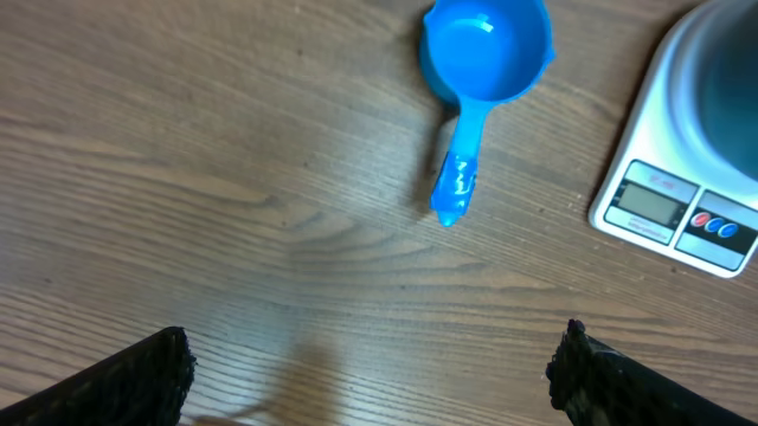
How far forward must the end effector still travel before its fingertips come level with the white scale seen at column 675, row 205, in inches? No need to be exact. 9
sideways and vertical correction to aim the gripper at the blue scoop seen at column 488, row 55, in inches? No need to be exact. 3 right, 2 up
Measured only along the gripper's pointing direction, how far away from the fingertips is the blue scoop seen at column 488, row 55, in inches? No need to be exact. 10
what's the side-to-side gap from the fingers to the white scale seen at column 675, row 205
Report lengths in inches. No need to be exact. 10 right
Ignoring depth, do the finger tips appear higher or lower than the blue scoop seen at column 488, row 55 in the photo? lower
